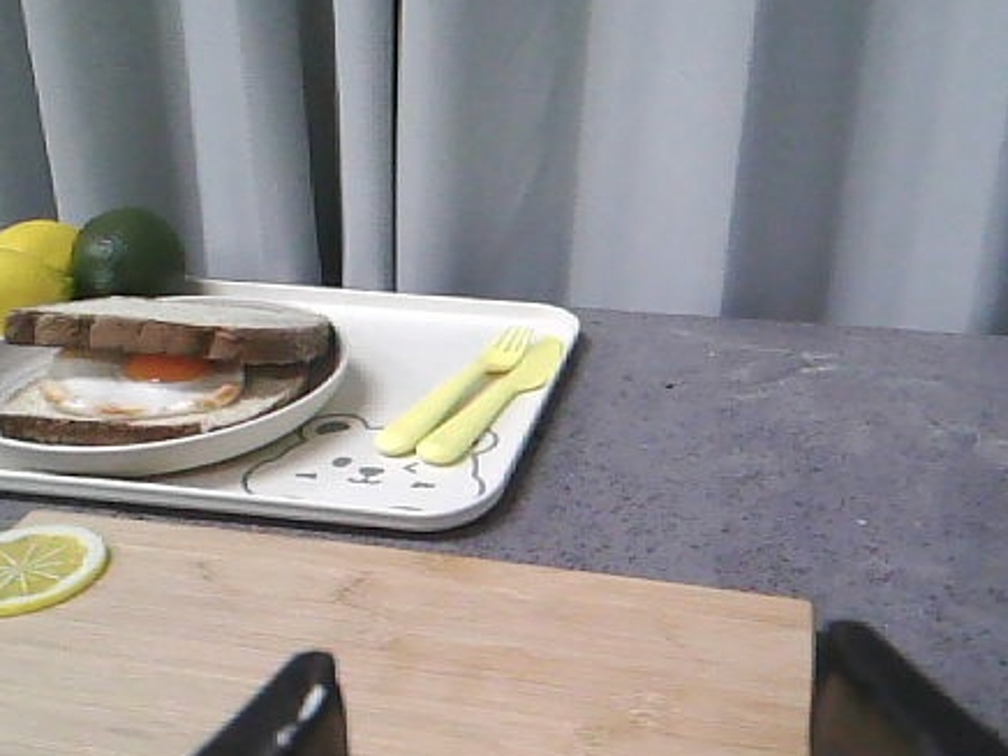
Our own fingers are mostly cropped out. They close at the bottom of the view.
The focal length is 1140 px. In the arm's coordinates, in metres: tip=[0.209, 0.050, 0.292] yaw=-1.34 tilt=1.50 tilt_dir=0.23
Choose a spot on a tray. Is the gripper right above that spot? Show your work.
Tray: at (324, 472)
Where the gripper would land: below the picture
Error right in the picture: about -0.129 m
Error up in the picture: about 0.388 m
Picture right, in the arm's axes = (cos(yaw), sin(yaw)) = (cos(-1.34), sin(-1.34)) = (0.229, -0.973)
Picture up, in the arm's axes = (-sin(yaw), cos(yaw)) = (0.973, 0.229)
Move = error right * picture right + error up * picture up = -0.129 * (0.229, -0.973) + 0.388 * (0.973, 0.229) = (0.348, 0.214) m
Target = tip + move = (0.209, 0.050) + (0.348, 0.214) = (0.557, 0.264) m
Length of the move = sqrt(0.348^2 + 0.214^2) = 0.409 m
Lined up (within 0.02 m)? 0.409 >= 0.02, so no
